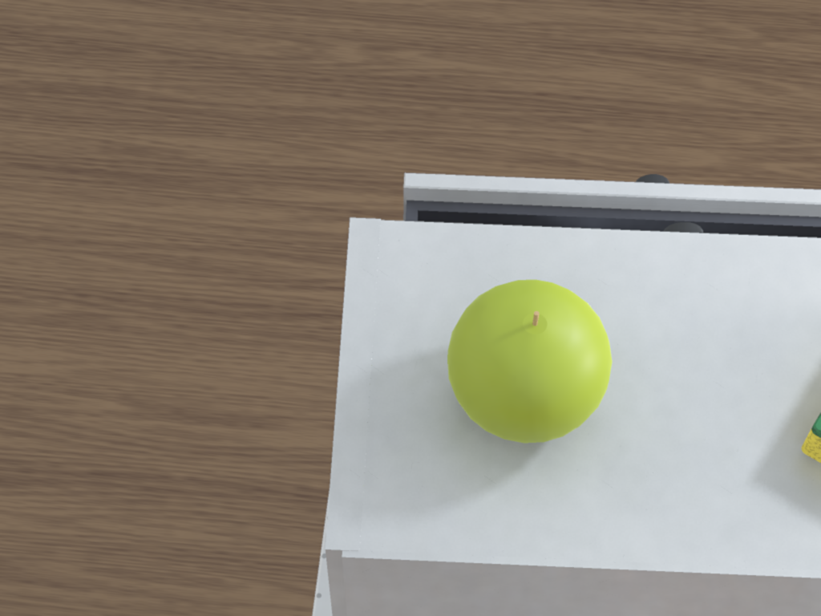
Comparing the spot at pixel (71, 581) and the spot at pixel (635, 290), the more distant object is the spot at pixel (71, 581).
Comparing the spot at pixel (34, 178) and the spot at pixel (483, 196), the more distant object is the spot at pixel (34, 178).
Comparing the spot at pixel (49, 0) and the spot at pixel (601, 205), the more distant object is the spot at pixel (49, 0).
